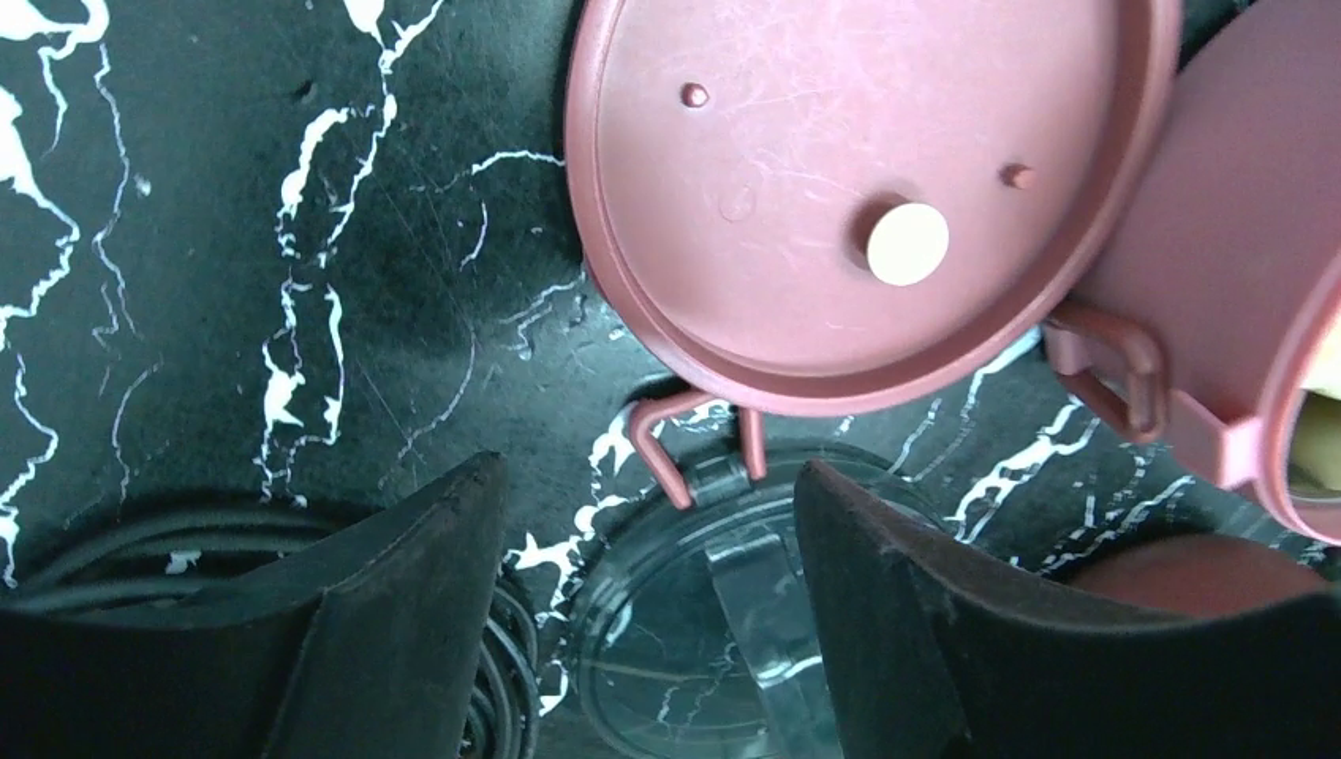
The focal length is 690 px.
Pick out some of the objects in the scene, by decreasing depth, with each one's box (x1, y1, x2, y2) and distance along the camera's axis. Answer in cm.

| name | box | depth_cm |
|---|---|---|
| black coiled cable | [0, 503, 539, 759] | 17.5 |
| white round pill | [867, 202, 949, 286] | 17.0 |
| pink round tray | [566, 0, 1181, 416] | 16.2 |
| pink pot | [1045, 0, 1341, 542] | 16.0 |

